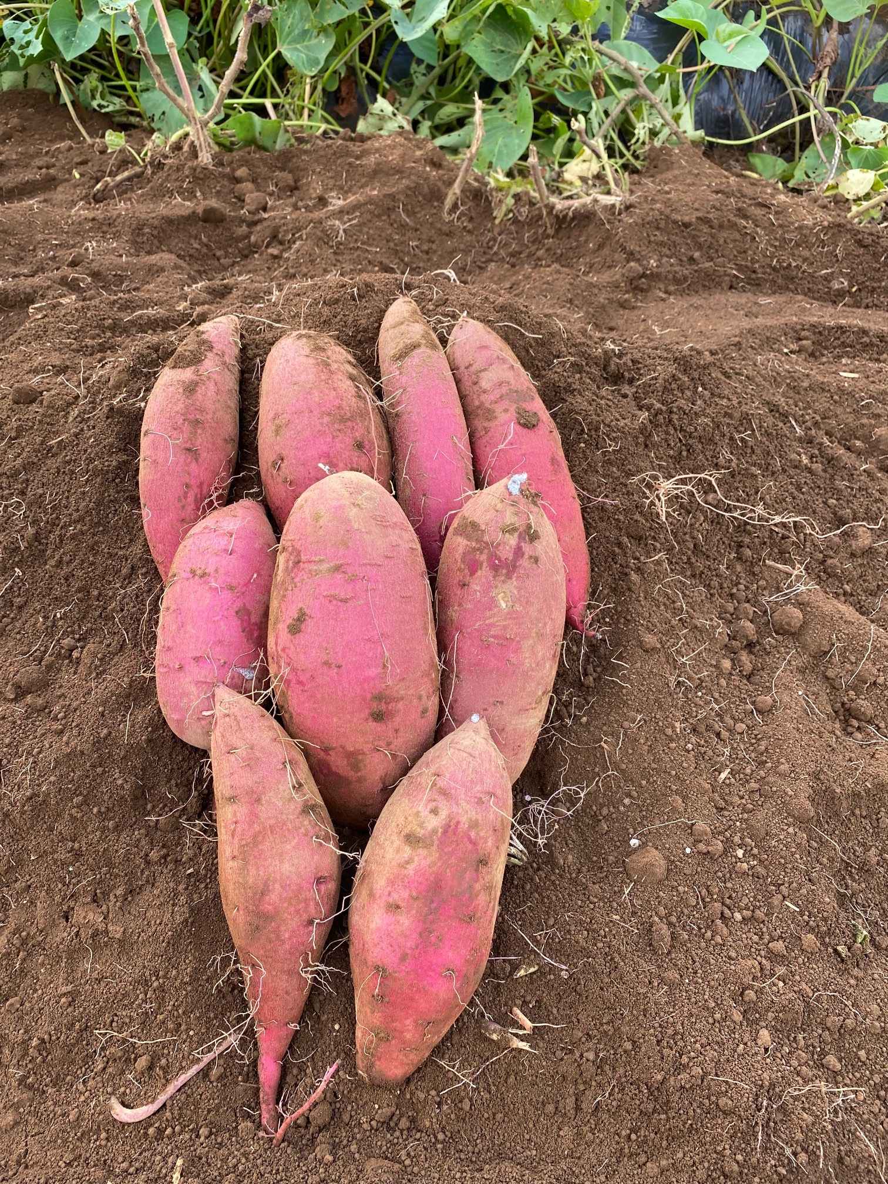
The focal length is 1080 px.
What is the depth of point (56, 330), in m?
0.80
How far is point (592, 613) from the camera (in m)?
0.66
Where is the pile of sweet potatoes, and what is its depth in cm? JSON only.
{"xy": [360, 651], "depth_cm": 53.0}
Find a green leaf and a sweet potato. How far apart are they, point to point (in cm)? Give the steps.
Green leaf: pixel (505, 131), depth ≈ 111.5 cm
Sweet potato: pixel (271, 874), depth ≈ 51.0 cm
Offset in the image plane ≈ 62.3 cm
Depth offset = 111.5 - 51.0 = 60.5 cm
Distance = sqrt(offset in the image plane^2 + depth offset^2) = sqrt(62.3^2 + 60.5^2) = 86.8 cm
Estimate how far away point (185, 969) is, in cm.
54.5
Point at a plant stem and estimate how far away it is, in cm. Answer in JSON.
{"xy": [468, 159], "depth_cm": 93.1}
